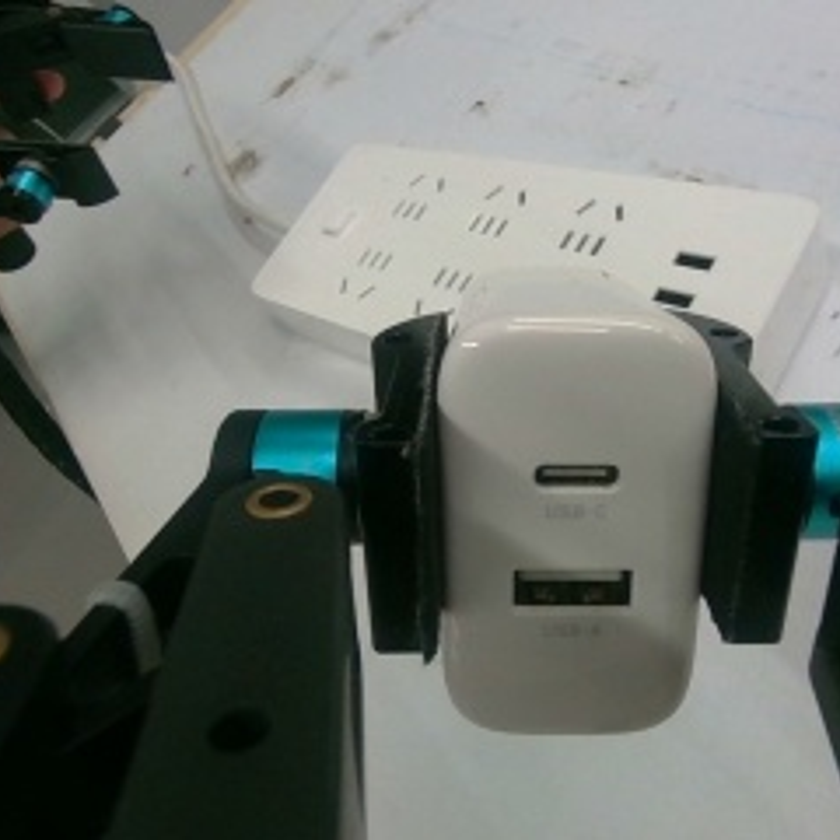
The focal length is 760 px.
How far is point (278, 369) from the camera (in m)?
0.34
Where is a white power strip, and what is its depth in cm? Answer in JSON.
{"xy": [425, 218], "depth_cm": 29.6}
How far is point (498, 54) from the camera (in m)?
0.39
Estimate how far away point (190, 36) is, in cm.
58.2
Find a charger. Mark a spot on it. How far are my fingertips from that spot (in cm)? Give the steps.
Where the fingertips would meet: at (552, 463), depth ≈ 11.2 cm
Charger: at (579, 372), depth ≈ 8.8 cm
Forward = object depth - fingertip depth = 8.8 - 11.2 = -2.4 cm
Right of the fingertips ≈ 0.1 cm
Down from the fingertips ≈ -1.2 cm
Total distance = √(forward² + right² + down²) = √((-2.4)² + 0.1² + (-1.2)²) = 2.7 cm
